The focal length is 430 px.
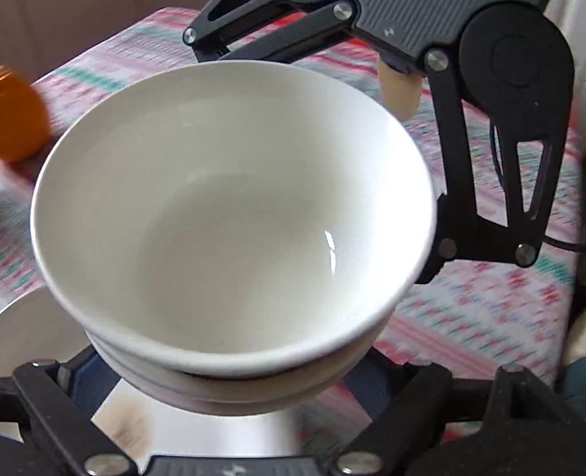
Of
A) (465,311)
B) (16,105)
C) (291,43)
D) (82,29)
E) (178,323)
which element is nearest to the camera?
(178,323)

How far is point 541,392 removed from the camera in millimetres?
85

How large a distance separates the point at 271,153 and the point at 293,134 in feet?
0.035

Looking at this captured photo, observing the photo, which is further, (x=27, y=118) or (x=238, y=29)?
(x=27, y=118)

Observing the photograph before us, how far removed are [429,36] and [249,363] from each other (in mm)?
117

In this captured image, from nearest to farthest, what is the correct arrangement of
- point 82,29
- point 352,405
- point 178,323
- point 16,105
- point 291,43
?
point 178,323 → point 291,43 → point 352,405 → point 16,105 → point 82,29

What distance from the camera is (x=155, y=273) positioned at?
0.128m

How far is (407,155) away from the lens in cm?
11.8

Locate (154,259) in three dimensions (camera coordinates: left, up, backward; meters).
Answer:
(0.044, -0.007, -0.131)

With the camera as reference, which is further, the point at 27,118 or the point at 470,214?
the point at 27,118

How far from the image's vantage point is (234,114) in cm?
14.3

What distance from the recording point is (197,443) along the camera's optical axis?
7.89 inches

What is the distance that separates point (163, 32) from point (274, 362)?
0.552 metres

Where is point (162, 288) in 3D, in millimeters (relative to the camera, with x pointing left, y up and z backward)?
(40, -15, -127)

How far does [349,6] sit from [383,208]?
73 millimetres

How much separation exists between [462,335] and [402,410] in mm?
189

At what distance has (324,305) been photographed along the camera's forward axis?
12.9 cm

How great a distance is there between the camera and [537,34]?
0.112m

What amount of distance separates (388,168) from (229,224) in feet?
0.183

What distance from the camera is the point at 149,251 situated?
131 mm

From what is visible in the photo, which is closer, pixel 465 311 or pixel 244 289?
pixel 244 289

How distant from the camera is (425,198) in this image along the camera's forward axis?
0.107 metres

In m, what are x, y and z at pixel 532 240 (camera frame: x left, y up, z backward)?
(-0.080, -0.001, -0.127)
